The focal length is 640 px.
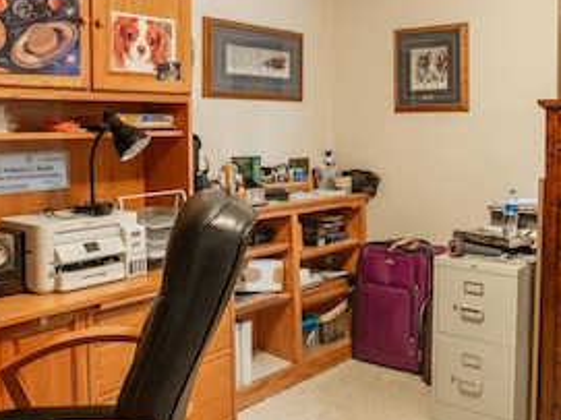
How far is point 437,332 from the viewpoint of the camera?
2923mm

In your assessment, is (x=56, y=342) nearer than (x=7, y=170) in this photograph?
Yes

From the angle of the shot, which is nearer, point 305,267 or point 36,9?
point 36,9

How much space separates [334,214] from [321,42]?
43.8 inches

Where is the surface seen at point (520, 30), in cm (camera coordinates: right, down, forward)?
(128, -96, 319)

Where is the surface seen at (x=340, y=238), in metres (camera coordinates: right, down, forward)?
(0.37, 0.16, 3.79)

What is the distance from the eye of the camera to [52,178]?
2.78 metres

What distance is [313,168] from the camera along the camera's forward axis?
4040 mm

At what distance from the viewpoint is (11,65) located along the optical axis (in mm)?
2325

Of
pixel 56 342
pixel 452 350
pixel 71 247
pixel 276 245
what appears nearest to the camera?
pixel 56 342

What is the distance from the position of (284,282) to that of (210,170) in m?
0.71

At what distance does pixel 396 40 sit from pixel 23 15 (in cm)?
213

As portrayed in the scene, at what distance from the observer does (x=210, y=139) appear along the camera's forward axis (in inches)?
137

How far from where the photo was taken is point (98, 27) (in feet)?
8.19

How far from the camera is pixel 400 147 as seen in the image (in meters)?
3.80

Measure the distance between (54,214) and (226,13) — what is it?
149 cm

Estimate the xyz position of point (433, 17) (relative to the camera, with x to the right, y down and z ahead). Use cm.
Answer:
(89, -112, 355)

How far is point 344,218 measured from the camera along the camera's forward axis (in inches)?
152

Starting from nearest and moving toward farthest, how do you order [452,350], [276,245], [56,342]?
[56,342] < [452,350] < [276,245]

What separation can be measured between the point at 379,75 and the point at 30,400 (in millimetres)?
2588

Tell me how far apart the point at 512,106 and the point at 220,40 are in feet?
5.28

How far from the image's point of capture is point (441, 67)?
3529 millimetres

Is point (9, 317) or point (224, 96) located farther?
point (224, 96)
